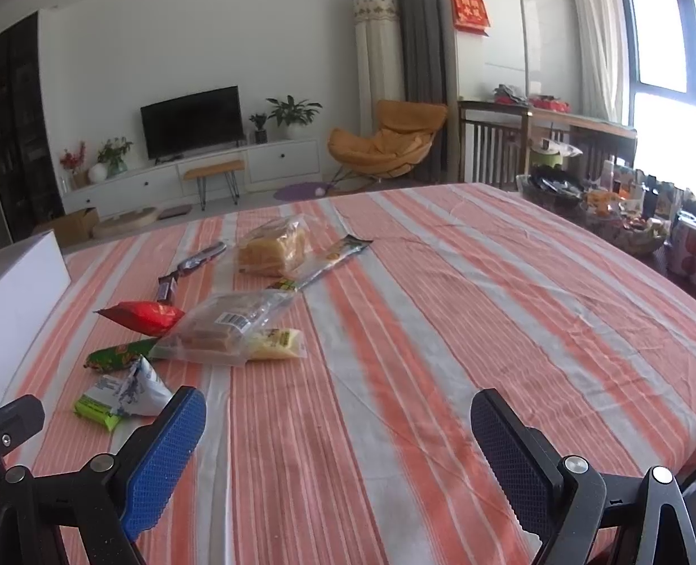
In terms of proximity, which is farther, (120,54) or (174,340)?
(120,54)

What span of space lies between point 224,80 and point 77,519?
314.1 centimetres

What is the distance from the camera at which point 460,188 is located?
2.485 feet

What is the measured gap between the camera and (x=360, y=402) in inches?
9.90

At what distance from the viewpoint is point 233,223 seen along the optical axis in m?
0.627

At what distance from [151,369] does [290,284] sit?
7.40 inches

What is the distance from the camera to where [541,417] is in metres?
0.217

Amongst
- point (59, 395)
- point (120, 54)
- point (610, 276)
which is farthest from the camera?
point (120, 54)

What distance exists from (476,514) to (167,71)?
10.746 feet

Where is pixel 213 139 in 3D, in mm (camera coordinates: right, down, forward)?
(-1143, -1235, 2649)

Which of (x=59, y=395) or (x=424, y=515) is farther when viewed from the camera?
(x=59, y=395)

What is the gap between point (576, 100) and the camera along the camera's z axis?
97.66 inches

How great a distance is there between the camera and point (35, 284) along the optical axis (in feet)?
1.157

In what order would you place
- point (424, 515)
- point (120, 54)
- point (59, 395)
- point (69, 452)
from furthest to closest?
1. point (120, 54)
2. point (59, 395)
3. point (69, 452)
4. point (424, 515)

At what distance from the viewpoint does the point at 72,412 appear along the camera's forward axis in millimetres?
230

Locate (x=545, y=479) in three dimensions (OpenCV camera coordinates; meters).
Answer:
(0.047, 0.046, 0.062)

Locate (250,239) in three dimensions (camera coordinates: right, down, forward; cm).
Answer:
(-12.2, -5.4, 42.3)

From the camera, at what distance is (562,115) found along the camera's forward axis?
1.645 meters

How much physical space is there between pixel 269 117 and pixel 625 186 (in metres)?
2.673

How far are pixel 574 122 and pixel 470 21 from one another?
1.034 meters

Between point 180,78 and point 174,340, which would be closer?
point 174,340

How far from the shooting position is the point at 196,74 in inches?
92.60

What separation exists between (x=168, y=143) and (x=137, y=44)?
1028 millimetres
